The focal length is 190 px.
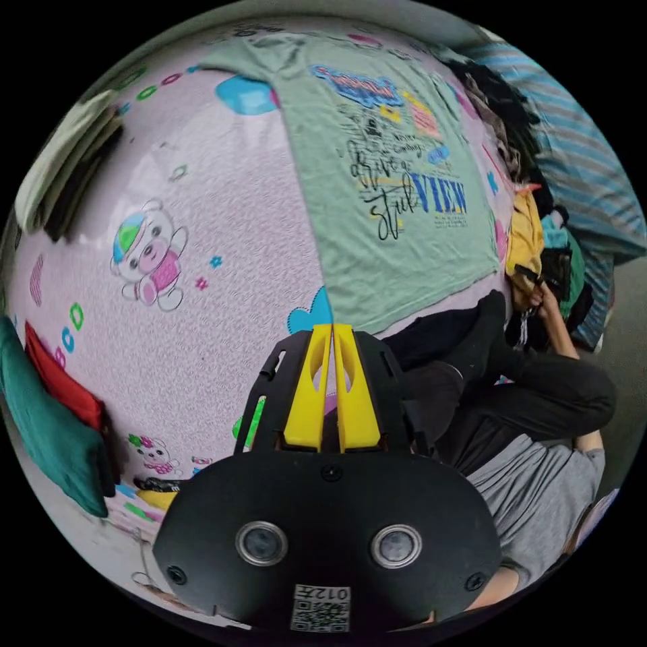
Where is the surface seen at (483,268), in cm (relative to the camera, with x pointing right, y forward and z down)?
(40.4, 36.9, -15.5)

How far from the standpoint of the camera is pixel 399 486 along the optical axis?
0.137 ft

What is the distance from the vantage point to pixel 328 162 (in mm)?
204

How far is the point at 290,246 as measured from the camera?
0.22 metres

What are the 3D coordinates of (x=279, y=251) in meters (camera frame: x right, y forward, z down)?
(-0.056, 0.221, -0.097)

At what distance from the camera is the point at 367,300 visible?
278mm

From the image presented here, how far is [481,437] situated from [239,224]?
22.54 inches

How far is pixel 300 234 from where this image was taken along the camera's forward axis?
8.81 inches

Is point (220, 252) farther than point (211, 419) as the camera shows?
No

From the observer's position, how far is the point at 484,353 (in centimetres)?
34.2

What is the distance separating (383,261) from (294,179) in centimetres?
17.3

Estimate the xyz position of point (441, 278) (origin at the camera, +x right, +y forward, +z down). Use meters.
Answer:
(0.224, 0.319, -0.098)

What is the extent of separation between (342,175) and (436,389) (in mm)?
352

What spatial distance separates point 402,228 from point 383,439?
1.010 feet

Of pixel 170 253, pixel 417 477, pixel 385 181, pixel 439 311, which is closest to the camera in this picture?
pixel 417 477

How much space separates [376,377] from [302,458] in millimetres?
50

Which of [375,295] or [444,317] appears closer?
[375,295]

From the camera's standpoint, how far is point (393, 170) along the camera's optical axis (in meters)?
0.23

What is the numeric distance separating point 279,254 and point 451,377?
1.114 feet

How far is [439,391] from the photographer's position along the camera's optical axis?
26.3 cm

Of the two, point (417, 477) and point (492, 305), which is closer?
point (417, 477)

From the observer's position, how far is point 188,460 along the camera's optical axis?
254mm

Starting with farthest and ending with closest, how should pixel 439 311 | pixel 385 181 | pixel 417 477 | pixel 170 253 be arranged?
pixel 439 311, pixel 385 181, pixel 170 253, pixel 417 477
